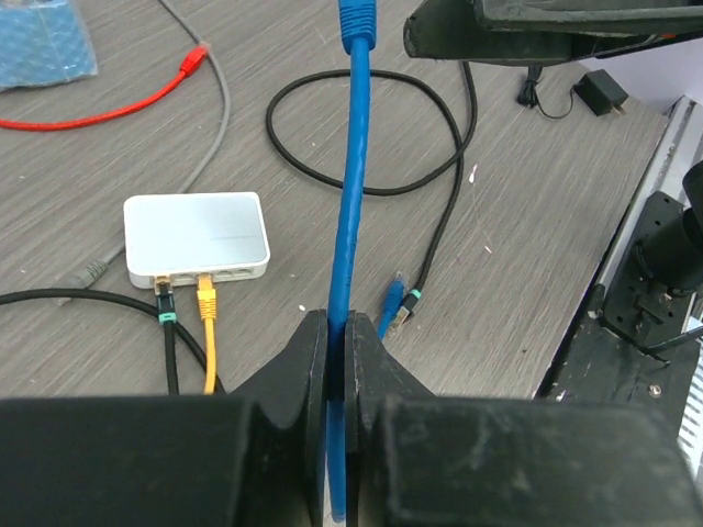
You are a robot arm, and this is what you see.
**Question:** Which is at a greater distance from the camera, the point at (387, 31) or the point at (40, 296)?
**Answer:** the point at (387, 31)

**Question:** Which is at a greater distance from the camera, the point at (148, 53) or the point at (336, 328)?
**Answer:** the point at (148, 53)

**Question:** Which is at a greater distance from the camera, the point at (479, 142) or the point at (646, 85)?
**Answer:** the point at (646, 85)

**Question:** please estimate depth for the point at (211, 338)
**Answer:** 33.5 cm

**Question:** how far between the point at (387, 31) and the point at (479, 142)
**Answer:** 18.7 cm

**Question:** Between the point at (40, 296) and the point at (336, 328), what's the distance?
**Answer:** 28.4 cm

